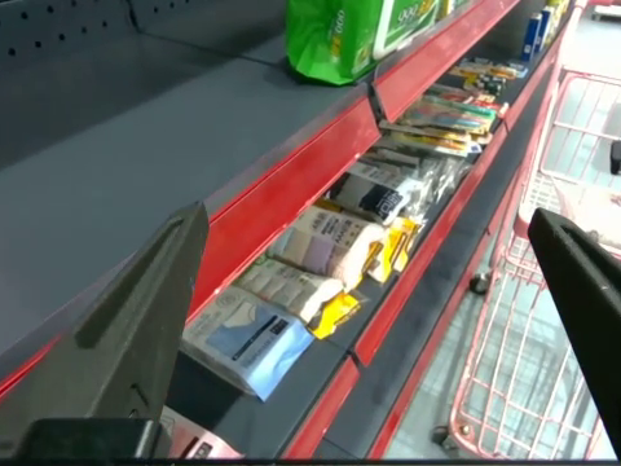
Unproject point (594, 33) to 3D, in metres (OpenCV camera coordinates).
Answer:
(2.033, -1.435, 2.916)

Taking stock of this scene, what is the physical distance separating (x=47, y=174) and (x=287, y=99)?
0.18 metres

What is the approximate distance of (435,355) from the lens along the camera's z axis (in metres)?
1.14

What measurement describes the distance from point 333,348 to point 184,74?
439mm

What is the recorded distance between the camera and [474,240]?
1.32 m

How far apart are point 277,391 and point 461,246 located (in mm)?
884

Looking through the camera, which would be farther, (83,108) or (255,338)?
(255,338)

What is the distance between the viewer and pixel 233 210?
0.854 feet

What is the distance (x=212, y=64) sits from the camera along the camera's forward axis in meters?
0.43

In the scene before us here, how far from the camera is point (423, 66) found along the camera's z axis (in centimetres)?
43.6

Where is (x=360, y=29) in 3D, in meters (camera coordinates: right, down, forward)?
(0.040, -0.162, 0.338)

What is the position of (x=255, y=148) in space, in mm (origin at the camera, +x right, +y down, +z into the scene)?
(-37, -57, 294)

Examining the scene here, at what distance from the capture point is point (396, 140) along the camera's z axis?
102.0cm

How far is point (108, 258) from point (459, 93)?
1202mm

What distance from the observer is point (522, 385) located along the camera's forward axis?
1080 millimetres

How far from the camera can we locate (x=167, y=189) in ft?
0.89

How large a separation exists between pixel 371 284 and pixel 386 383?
38.4 centimetres

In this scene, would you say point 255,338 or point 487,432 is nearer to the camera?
point 255,338

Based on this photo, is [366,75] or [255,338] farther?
[255,338]

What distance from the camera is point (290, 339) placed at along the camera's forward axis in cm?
63.0

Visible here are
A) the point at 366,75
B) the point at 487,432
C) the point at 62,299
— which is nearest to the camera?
the point at 62,299

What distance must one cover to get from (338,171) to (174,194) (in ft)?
0.42

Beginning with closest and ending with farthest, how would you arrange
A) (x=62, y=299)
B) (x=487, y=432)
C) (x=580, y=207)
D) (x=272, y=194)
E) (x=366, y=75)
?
(x=62, y=299) < (x=272, y=194) < (x=366, y=75) < (x=580, y=207) < (x=487, y=432)
